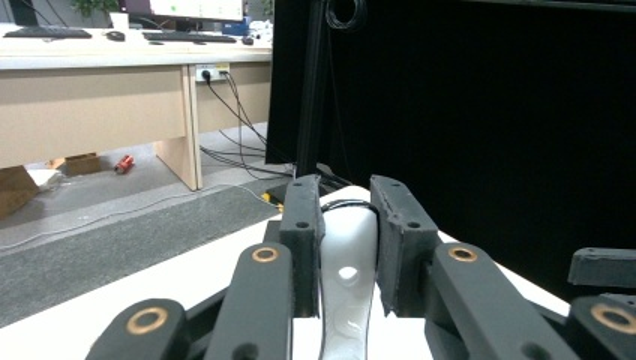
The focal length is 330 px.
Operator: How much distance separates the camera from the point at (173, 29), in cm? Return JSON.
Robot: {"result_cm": 176.1}
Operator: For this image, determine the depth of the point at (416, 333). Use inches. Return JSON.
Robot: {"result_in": 14.5}
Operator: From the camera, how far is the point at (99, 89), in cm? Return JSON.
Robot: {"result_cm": 128.6}
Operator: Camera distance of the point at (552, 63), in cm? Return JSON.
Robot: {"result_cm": 89.4}
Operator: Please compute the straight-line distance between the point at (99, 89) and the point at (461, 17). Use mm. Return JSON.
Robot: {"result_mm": 1361}
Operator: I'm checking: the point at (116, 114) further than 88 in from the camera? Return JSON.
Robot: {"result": false}
